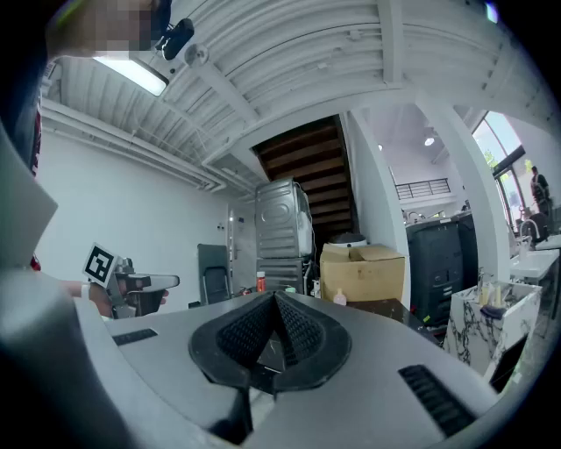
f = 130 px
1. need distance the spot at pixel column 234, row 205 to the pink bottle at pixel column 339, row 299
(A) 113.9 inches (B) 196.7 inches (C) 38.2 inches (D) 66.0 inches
A
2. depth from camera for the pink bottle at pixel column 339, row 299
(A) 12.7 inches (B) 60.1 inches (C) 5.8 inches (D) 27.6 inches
D
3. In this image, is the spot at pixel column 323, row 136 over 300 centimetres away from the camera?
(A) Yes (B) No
B
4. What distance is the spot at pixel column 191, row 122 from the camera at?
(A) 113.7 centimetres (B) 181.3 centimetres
A
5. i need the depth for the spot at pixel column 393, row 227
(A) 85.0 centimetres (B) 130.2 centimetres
A
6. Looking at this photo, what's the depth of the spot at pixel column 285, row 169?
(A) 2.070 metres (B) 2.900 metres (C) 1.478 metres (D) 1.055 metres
A
